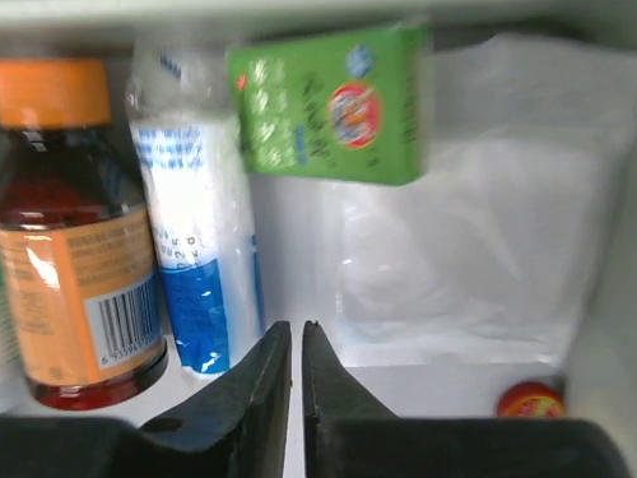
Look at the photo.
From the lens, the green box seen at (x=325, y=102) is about 12.2 centimetres away.
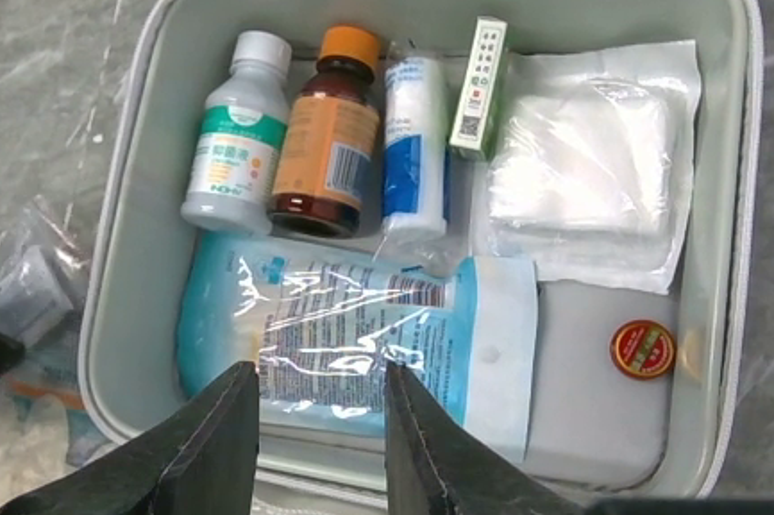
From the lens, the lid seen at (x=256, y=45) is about 35.1 centimetres away.
